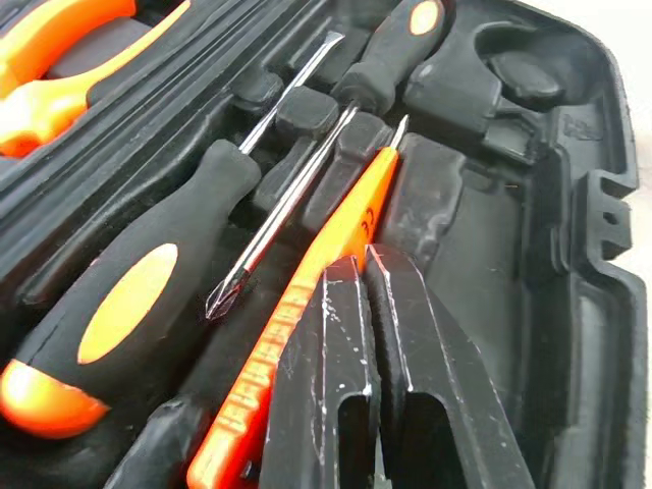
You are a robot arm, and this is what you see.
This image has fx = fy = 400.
Compared with the slim orange screwdriver at (335, 238), is the spot at (300, 139) farther from the camera?
Answer:
Yes
Estimate how far from the lens the spot at (425, 173) is. Roughly is fine. Reply in plain English.
Answer:
It's roughly 0.12 m from the lens.
Is the spot at (507, 385) or is the spot at (630, 171) the farther one from the camera? Reply in plain English.
Answer:
Farther: the spot at (630, 171)
How far from the camera would you say the spot at (51, 246) is? Roughly is fine. Reply in plain English.
Answer:
About 0.09 m.
How far is the spot at (507, 385) to the slim orange screwdriver at (335, 238)? Roughly is fine. Reply in plain English.
Answer:
~0.06 m
